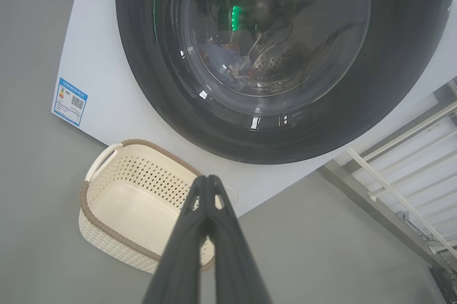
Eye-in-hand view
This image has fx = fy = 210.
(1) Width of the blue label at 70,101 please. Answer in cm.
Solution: 7.6 centimetres
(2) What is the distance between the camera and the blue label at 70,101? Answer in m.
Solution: 0.497 metres
